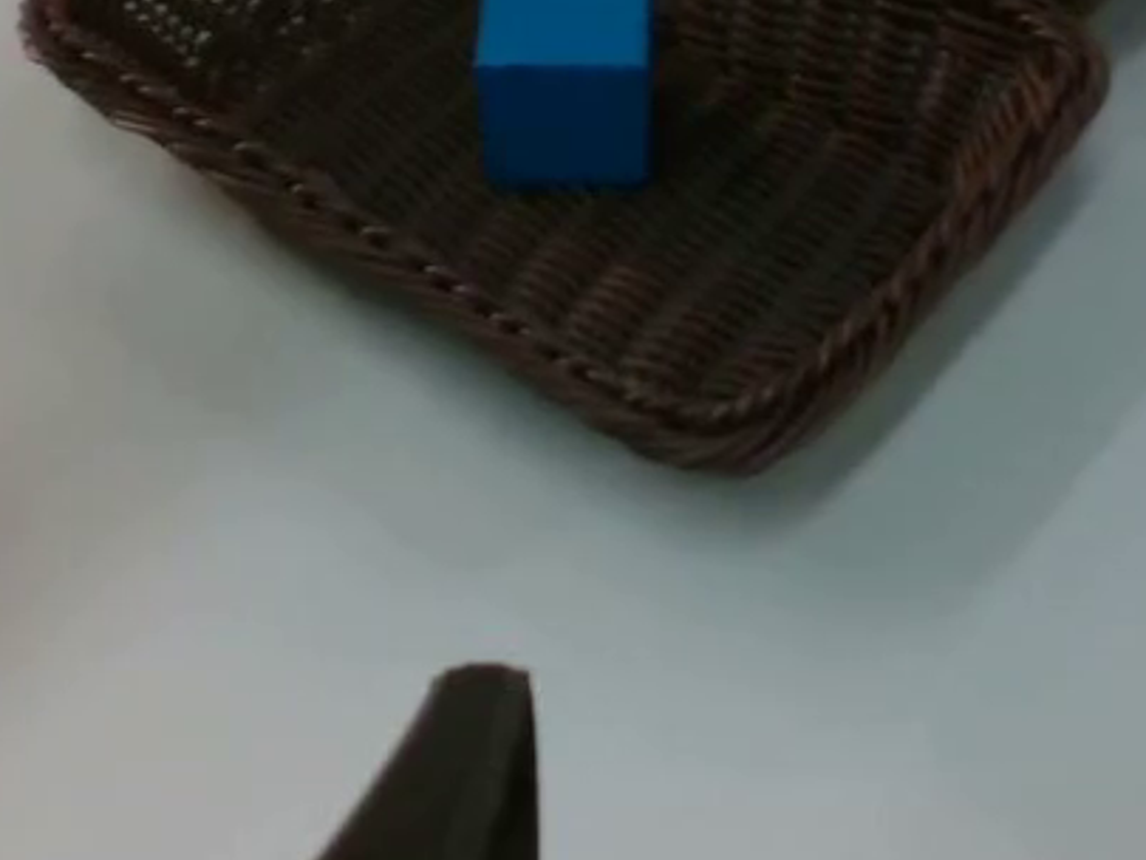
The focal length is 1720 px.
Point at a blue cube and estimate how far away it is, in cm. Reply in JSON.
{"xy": [567, 21], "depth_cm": 50.8}
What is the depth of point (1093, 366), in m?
0.496
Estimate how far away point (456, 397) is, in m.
0.498
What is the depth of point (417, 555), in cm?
46.3
